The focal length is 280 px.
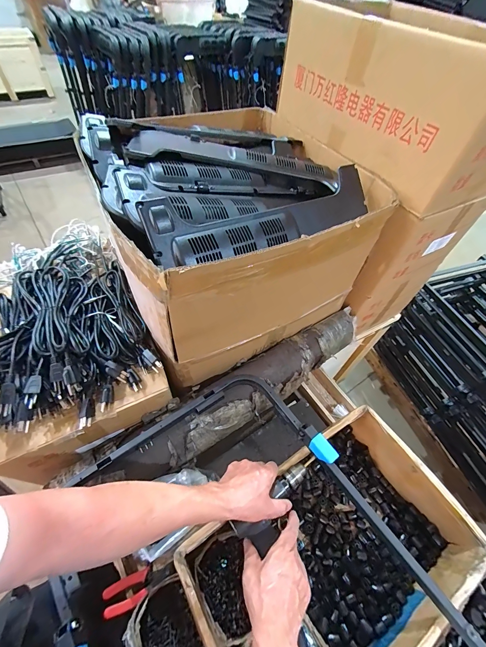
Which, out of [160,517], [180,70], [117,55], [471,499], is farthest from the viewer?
[180,70]

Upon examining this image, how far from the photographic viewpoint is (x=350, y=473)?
0.73 m

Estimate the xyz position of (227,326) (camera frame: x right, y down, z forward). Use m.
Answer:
(-0.032, 0.005, 0.574)

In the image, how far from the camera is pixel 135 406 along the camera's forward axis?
0.58 meters

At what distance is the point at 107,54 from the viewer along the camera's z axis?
180.8 centimetres

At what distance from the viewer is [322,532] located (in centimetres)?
66.1

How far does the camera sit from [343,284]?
0.72 meters

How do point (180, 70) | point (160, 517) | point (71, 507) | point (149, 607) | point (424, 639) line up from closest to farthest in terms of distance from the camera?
1. point (71, 507)
2. point (160, 517)
3. point (424, 639)
4. point (149, 607)
5. point (180, 70)

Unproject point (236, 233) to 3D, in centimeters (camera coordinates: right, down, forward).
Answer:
(-1.1, -16.0, 50.2)

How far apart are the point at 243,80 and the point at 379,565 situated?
2867 mm

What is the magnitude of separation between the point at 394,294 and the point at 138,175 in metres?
0.80

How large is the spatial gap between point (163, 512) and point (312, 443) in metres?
0.30

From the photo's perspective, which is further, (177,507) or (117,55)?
(117,55)

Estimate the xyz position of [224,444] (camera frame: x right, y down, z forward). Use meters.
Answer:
(-0.056, 0.357, 0.832)

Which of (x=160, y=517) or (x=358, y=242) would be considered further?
(x=358, y=242)

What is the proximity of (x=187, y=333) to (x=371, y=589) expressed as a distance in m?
0.66

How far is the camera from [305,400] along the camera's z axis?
878 mm

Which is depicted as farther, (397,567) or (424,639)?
(397,567)

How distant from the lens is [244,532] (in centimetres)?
49.3

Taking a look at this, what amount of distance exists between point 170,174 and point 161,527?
585 mm

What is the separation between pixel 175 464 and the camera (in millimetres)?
604

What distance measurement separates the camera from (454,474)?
1354mm

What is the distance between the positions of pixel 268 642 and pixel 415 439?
1.46 m
